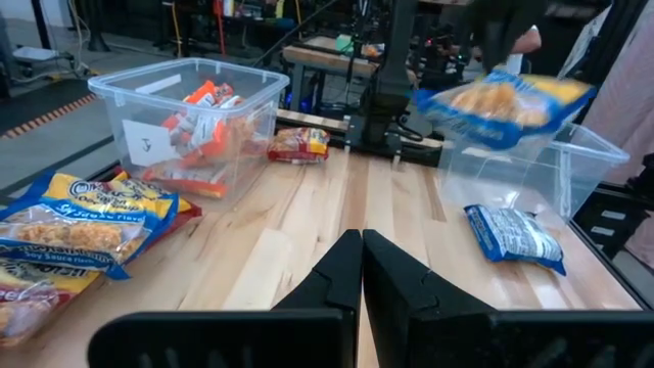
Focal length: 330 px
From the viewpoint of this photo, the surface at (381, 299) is 3.1 inches away.
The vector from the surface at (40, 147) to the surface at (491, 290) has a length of 122.0 inches.
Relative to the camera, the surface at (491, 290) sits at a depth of 16.4 inches.
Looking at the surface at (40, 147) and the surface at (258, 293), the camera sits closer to the surface at (258, 293).
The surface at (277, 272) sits 15.2 inches from the camera.
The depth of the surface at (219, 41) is 198.0 inches.
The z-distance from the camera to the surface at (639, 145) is 97.8 inches.
